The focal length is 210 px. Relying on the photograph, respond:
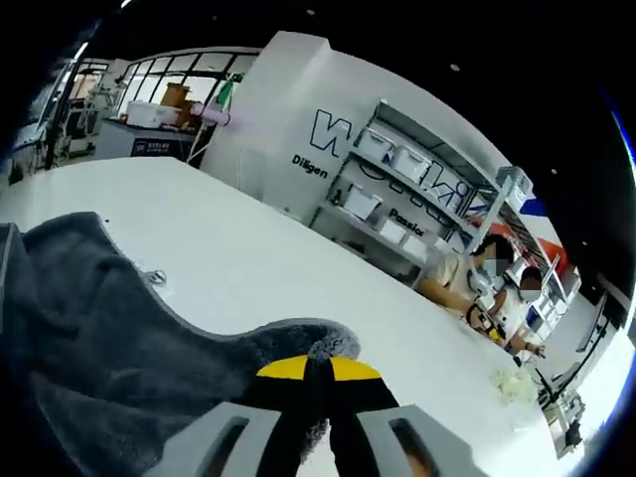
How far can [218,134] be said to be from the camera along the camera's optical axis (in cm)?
200.5

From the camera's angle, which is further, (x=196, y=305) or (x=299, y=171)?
(x=299, y=171)

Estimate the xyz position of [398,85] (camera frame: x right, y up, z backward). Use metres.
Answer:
(0.858, 1.760, -1.537)

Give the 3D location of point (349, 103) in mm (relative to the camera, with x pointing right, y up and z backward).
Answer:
(333, 1563, -1755)

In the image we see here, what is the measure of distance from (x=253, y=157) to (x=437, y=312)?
2.219 metres

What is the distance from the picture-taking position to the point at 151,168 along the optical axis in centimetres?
52.6

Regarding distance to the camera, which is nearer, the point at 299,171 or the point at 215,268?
the point at 215,268

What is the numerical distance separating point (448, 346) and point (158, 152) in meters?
2.566

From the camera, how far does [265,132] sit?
78.00 inches

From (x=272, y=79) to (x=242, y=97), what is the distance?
1.366 feet

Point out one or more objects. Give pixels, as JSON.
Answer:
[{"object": "towel", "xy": [100, 348]}]

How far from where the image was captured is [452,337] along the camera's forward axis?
0.550 m

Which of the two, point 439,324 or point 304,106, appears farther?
point 304,106

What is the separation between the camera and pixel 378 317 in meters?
0.449

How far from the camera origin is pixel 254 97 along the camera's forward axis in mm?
1826

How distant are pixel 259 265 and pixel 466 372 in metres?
0.610

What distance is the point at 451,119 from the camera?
148.9 cm

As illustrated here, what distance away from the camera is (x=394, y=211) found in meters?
1.985
